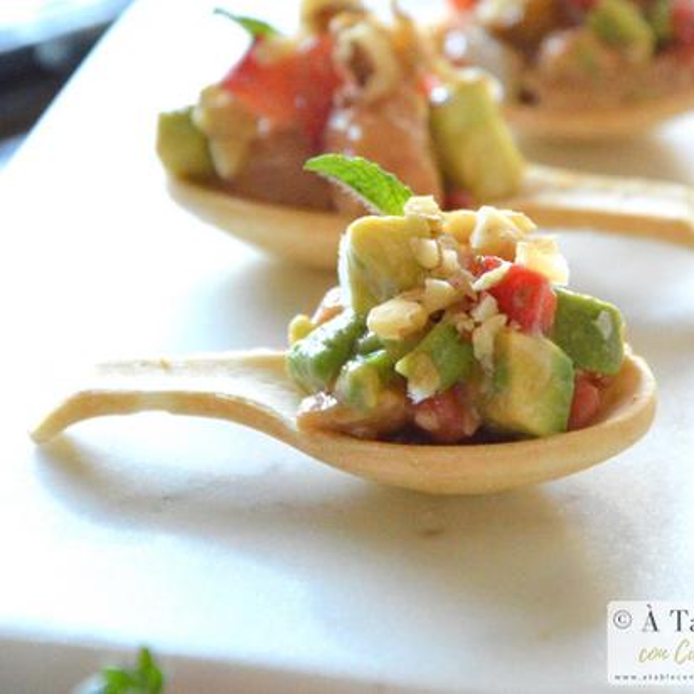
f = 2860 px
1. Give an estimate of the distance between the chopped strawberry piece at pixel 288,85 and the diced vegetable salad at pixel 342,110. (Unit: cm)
1.2 cm.
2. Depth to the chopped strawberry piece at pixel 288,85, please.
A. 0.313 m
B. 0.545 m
B. 0.545 m
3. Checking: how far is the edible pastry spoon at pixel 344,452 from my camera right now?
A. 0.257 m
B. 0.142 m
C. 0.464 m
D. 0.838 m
C. 0.464 m
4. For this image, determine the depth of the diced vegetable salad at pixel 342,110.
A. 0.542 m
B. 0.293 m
A. 0.542 m
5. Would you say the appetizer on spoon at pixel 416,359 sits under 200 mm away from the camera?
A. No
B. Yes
A. No
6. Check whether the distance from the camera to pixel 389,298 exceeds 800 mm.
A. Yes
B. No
B. No
